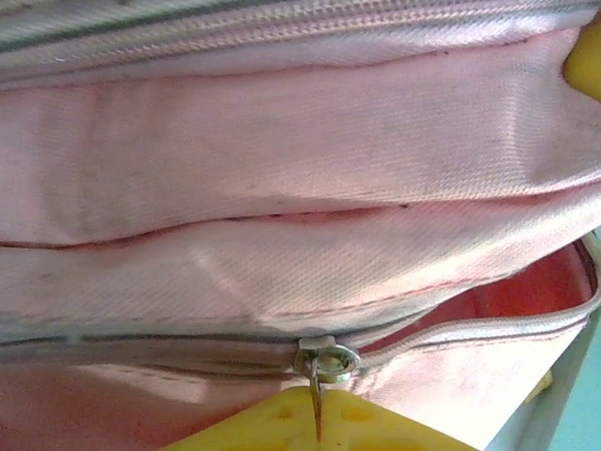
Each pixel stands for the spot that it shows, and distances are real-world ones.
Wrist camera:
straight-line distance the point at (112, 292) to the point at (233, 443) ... 3.3 cm
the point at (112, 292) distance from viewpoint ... 8.2 cm
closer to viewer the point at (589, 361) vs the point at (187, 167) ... the point at (187, 167)
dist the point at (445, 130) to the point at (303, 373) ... 5.4 cm
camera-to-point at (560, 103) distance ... 9.5 cm
